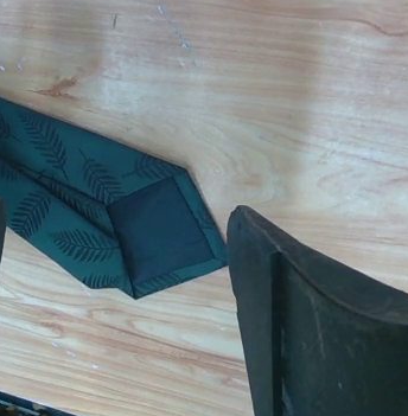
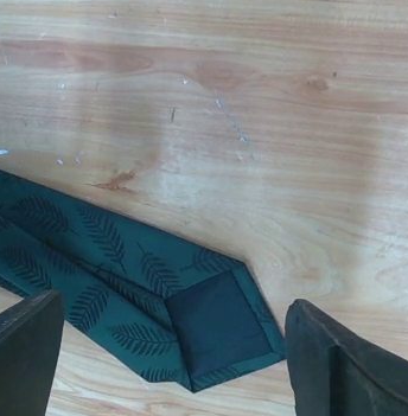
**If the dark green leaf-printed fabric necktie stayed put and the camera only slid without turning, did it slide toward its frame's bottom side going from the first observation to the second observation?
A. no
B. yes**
A.

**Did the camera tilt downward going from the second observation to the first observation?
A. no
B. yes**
B.

